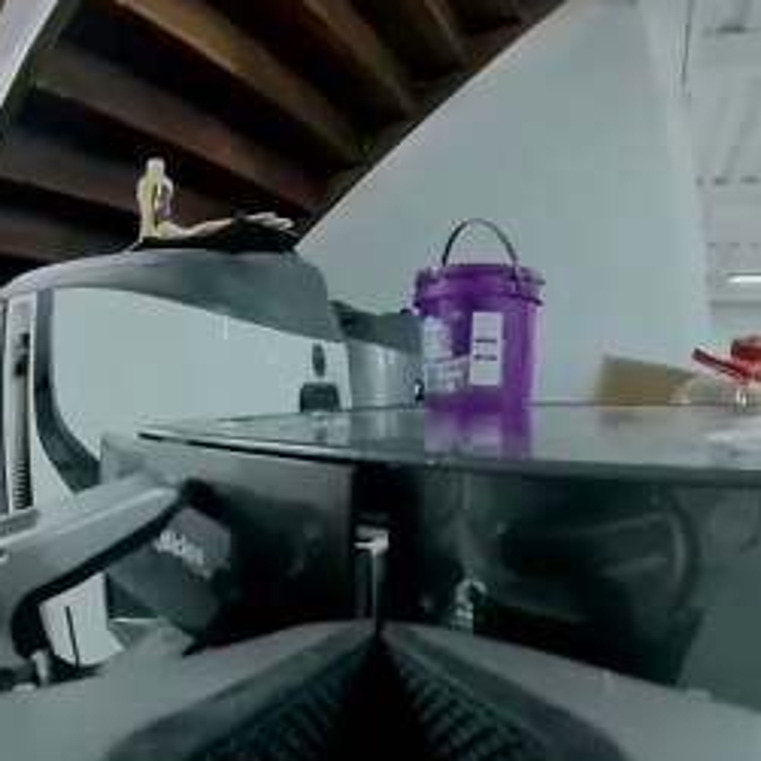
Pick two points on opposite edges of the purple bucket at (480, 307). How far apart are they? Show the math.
True span: about 13.9 cm
Opposite edges: (419, 316), (535, 316)
Apparent span = 535 - 419 = 116 px
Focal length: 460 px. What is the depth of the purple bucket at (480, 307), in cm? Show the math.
Depth = focal length * true span / apparent span = 460 * 13.9 / 116 = 55.1 cm
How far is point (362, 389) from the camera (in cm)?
114.9
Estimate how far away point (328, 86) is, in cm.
142.0
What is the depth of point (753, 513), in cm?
10.8
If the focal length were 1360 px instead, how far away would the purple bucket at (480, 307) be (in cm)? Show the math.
Depth = focal length * true span / apparent span = 1360 * 13.9 / 116 = 163.0 cm
